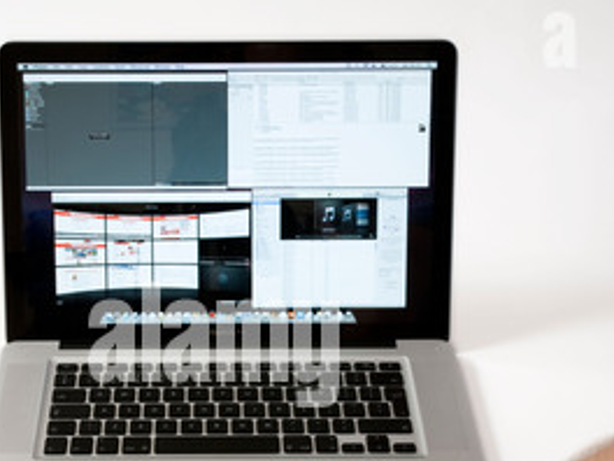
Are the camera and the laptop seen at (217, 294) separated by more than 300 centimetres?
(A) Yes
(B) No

B

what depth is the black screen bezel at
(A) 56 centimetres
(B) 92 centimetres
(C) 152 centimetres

C

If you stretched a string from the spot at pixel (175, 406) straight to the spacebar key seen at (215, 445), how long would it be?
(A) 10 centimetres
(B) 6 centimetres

B

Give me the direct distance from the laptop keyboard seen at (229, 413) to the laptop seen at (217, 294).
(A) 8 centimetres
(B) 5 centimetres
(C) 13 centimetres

C

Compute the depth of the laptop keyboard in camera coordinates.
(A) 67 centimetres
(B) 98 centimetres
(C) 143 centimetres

C

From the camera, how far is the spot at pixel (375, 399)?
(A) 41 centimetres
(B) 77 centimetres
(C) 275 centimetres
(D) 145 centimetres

D

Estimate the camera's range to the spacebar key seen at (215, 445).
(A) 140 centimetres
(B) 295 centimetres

A

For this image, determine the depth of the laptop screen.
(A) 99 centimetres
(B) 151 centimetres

B

